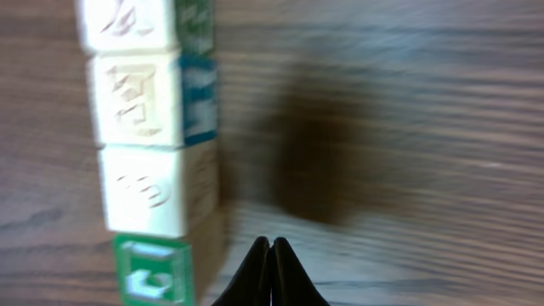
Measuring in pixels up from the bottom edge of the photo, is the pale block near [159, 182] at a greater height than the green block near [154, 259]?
Yes.
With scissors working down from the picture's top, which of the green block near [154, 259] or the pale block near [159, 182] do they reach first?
The pale block.
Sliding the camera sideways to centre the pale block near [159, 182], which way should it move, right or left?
Left.
